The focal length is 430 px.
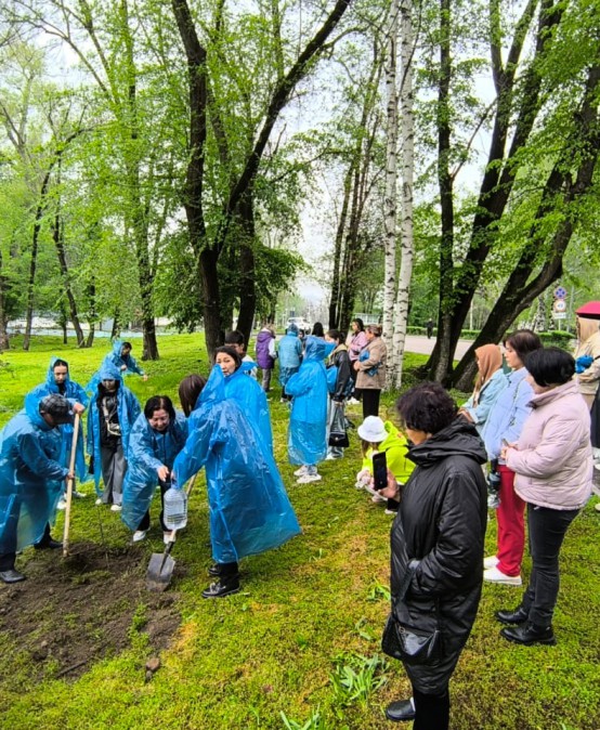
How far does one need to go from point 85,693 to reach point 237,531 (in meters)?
1.31

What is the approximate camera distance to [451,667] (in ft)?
5.85

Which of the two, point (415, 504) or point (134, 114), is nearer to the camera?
point (415, 504)

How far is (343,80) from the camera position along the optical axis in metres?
12.2

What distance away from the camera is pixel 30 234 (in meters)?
24.8

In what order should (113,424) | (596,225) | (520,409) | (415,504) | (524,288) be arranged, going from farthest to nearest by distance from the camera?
(524,288) → (596,225) → (113,424) → (520,409) → (415,504)

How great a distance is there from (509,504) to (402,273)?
7019mm

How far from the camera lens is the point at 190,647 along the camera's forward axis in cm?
294

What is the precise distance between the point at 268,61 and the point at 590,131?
20.5 feet

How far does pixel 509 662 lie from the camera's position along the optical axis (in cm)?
272

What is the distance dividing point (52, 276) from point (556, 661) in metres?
32.8

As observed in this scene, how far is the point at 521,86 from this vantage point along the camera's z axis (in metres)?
9.65

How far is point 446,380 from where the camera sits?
11.2m

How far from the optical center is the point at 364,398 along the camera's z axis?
7.08 m

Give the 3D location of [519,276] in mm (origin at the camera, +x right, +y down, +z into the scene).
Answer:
(4980, -2004, 9820)

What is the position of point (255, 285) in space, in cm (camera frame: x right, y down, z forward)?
(-132, -234, 1272)

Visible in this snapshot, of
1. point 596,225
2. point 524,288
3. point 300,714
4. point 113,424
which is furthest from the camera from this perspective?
point 524,288

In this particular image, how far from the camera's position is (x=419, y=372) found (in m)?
12.7

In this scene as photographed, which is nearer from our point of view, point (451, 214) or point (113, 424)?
point (113, 424)

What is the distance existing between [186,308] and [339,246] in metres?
7.34

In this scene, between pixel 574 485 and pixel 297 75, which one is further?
pixel 297 75

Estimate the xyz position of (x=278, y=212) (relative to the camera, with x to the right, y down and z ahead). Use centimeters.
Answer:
(-59, -424, 1205)

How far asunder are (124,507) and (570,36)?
10.1 m
